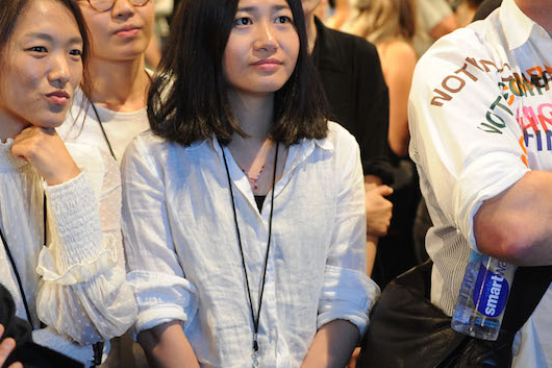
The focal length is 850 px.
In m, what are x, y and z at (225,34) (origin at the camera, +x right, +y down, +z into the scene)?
(-0.13, -0.39, 2.20)

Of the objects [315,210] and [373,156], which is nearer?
[315,210]

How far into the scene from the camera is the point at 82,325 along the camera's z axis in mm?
1750

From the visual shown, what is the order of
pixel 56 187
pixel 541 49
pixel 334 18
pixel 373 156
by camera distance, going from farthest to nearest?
pixel 334 18 > pixel 373 156 > pixel 541 49 > pixel 56 187

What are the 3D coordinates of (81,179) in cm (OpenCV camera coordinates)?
(-40, -1, 176)

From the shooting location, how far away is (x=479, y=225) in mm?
1844

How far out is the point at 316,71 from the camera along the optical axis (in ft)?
7.88

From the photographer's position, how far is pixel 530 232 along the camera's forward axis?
179cm

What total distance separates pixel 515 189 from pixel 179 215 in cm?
82

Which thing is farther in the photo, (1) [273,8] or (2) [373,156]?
(2) [373,156]

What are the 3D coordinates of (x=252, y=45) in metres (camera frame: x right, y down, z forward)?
(-0.06, -0.36, 2.19)

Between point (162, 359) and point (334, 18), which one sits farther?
point (334, 18)

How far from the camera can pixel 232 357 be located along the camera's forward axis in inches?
82.3

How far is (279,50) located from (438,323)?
79 cm

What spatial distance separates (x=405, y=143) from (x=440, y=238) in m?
1.77

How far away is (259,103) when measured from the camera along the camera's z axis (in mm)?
2296

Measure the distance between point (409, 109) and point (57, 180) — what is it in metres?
0.88

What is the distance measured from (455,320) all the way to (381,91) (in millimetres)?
1194

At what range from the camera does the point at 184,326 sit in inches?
83.9

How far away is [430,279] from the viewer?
7.24ft

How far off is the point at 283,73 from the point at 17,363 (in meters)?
1.05

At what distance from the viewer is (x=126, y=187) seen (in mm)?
2159

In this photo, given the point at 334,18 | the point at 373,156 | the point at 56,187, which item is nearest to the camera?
the point at 56,187
